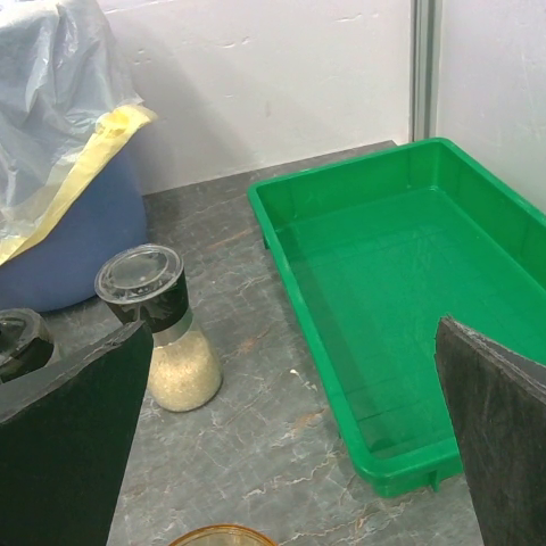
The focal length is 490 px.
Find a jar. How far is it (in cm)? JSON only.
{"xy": [142, 283], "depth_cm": 33.3}
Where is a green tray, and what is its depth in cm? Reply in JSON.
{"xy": [406, 239], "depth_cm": 54.0}
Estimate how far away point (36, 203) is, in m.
0.409
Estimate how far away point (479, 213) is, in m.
0.533
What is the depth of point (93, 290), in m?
0.511
